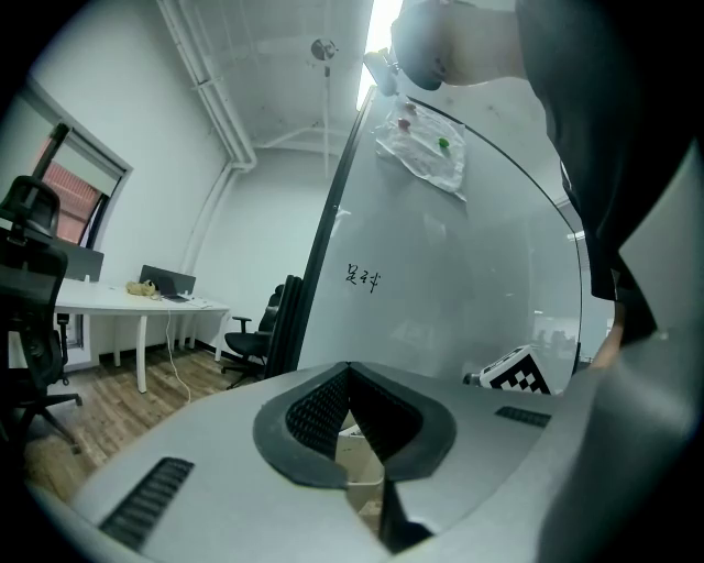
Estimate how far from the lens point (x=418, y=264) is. 0.246 meters
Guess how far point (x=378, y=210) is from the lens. 0.246 meters
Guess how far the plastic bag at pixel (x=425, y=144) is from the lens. 0.281 meters
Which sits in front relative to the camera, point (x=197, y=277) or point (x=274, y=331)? point (x=274, y=331)
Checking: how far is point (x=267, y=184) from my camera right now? 2.086 meters
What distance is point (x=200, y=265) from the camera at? 1.843 meters
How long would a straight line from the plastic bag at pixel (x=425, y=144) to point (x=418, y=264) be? 0.278 meters
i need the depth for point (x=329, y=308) 0.220 meters
